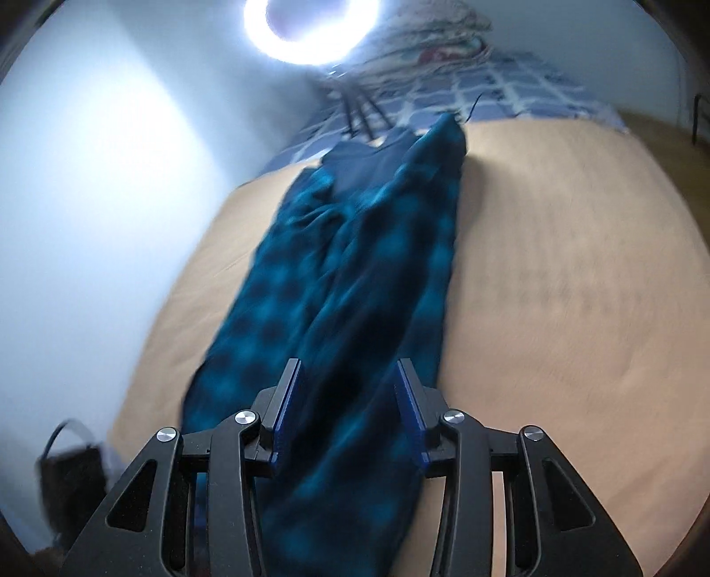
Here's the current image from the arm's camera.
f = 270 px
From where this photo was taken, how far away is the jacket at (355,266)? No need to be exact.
roughly 28 centimetres
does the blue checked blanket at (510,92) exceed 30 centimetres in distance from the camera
yes
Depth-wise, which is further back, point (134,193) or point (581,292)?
point (134,193)
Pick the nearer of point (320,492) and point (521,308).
point (320,492)
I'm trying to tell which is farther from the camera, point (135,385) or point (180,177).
point (180,177)
